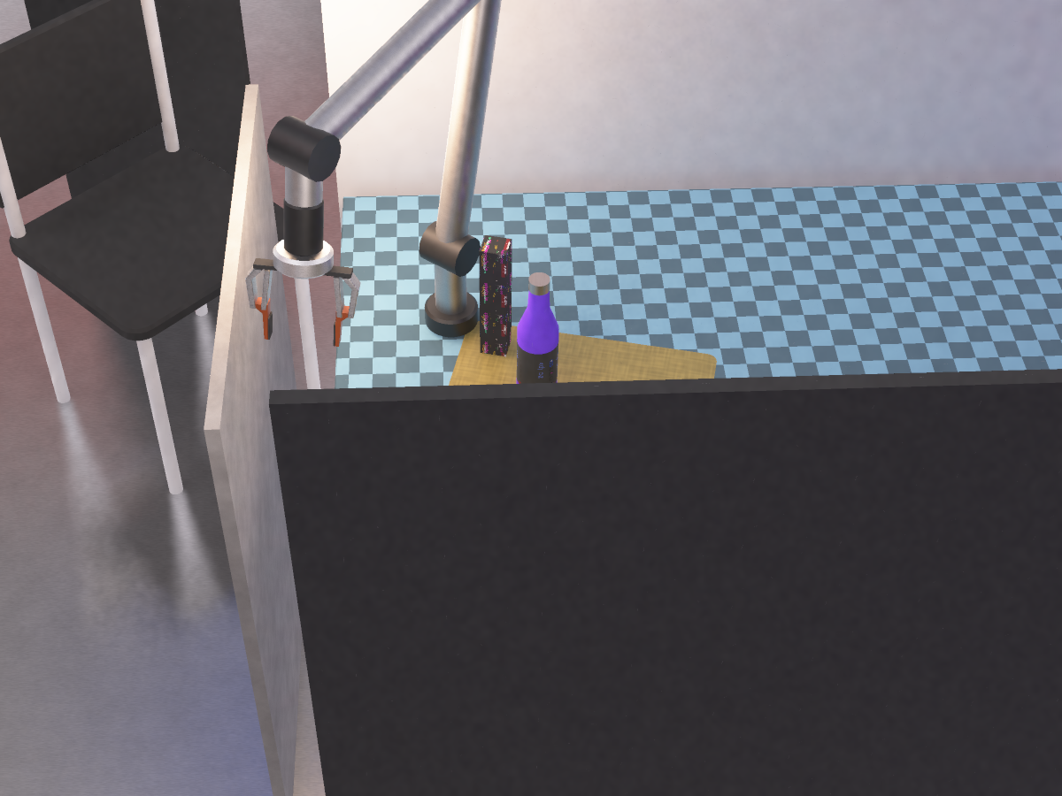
From the viewpoint, the surface at x=316, y=103 is farther than the bottle @ x=537, y=335 by approximately 1.96 meters.
By my estimate, the surface at x=380, y=79 is 2.05 meters from the camera.
The box @ x=495, y=294 lies at roughly 2.36 meters from the camera.
Measured from the camera, the surface at x=881, y=573 is 1.88 meters away.
The distance from the camera to the surface at x=411, y=21 comes out to 2.08 meters.
The scene depth at the surface at x=461, y=15 is 2.11 meters.
From the lens, the surface at x=489, y=265 is about 2.33 meters away.
